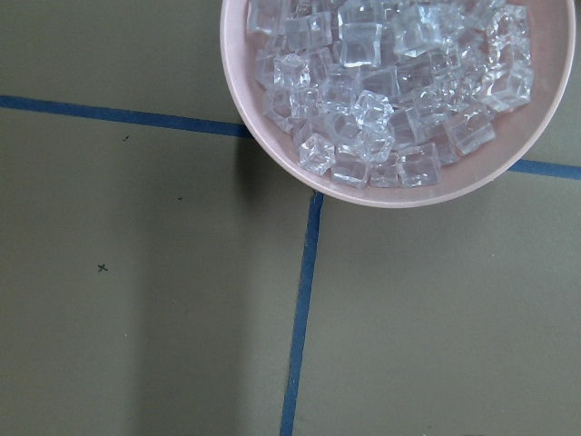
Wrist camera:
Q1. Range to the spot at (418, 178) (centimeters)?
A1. 27.7 cm

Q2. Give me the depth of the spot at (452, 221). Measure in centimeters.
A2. 33.7 cm

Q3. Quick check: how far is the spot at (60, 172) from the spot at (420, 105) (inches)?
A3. 11.2 in

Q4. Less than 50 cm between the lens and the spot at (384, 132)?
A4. yep

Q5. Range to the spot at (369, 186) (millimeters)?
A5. 278 mm

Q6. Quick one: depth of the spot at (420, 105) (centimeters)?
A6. 27.5 cm

